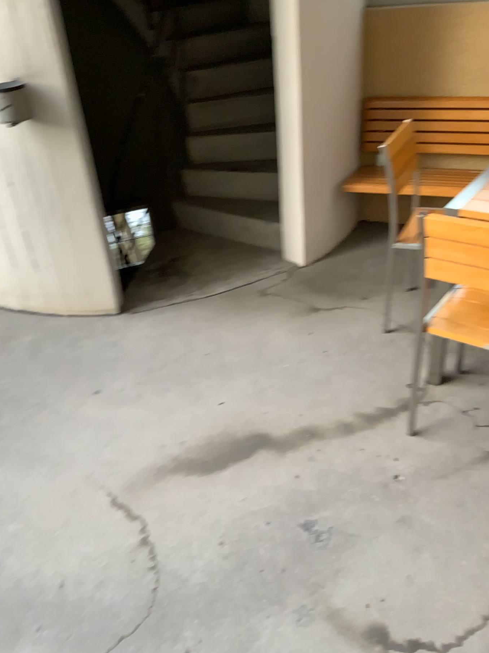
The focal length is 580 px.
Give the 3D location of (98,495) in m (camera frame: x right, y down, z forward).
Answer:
(-0.49, 0.57, 1.96)

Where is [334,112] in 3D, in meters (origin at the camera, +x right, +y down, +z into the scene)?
(0.51, -1.21, 3.25)

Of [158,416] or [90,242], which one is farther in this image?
[90,242]

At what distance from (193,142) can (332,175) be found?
1.11 meters

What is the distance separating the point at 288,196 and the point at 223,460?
1.65m

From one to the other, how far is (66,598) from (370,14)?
3.20 meters

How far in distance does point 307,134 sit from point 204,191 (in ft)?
3.52

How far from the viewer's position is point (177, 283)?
3.32 meters

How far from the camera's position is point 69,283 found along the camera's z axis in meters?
2.93

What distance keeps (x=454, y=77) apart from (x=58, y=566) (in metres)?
3.06

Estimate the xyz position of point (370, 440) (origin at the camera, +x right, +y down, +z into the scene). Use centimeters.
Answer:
(45, 41, 211)

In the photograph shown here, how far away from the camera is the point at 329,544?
1.73 metres

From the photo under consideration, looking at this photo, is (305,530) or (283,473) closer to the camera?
(305,530)

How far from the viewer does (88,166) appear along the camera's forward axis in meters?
2.68

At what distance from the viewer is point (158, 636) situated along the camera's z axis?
4.99 feet

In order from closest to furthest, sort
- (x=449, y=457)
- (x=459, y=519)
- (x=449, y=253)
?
(x=449, y=253) → (x=459, y=519) → (x=449, y=457)

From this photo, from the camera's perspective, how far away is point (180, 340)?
2.78 meters

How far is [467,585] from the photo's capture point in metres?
1.58

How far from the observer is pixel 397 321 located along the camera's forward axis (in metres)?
2.77

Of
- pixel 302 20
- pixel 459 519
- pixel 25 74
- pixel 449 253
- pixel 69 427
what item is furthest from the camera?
pixel 302 20

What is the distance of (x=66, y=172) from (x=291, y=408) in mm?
1477

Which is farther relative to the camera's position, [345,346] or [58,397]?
[345,346]

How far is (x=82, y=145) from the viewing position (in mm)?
2620
